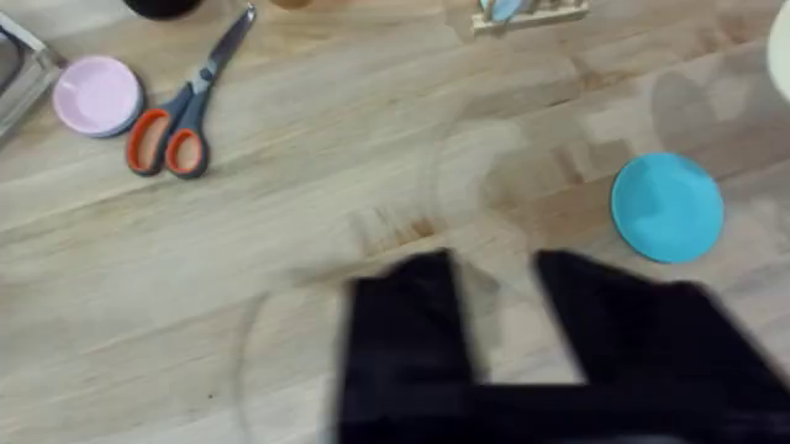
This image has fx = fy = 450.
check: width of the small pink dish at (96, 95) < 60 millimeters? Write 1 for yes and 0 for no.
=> 0
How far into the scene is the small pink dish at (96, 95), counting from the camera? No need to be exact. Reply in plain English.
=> It's 445 millimeters away.
